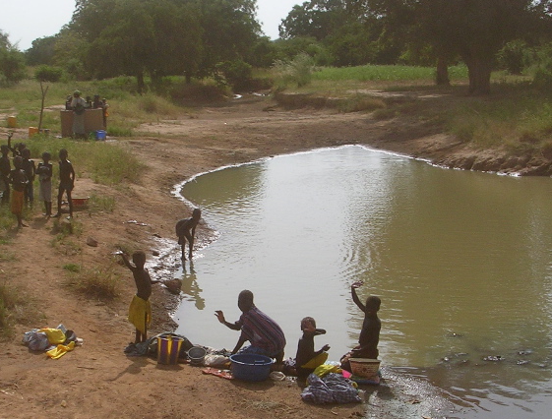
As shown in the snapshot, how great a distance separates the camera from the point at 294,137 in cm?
2960

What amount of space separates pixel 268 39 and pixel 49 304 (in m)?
48.7

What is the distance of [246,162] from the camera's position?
25535 millimetres

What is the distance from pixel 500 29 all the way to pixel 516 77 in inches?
479

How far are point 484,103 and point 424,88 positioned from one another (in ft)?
30.6

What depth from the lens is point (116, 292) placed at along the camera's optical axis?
33.4 feet

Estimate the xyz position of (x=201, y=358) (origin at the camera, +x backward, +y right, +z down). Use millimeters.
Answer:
(-8181, -815, 1625)

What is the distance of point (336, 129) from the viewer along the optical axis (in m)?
31.1

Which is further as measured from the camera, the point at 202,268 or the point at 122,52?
the point at 122,52

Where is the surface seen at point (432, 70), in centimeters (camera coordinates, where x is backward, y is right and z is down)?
(-4950, 1052, -936)

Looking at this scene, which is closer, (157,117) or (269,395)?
(269,395)

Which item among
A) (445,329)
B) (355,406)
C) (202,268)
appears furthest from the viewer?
(202,268)

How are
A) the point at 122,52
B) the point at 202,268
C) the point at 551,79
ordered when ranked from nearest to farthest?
1. the point at 202,268
2. the point at 551,79
3. the point at 122,52

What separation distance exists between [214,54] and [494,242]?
3714cm

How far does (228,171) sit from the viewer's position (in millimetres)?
23698

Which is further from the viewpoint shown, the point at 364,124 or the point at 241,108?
the point at 241,108

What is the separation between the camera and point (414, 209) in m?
17.3

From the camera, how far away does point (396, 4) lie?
32390 mm

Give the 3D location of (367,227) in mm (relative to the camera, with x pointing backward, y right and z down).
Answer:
(-15540, 1918, 381)

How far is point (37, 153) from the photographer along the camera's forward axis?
57.9ft

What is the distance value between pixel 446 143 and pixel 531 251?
502 inches

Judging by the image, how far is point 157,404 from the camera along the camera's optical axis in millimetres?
6922

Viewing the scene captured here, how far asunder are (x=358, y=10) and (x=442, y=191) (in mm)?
17742
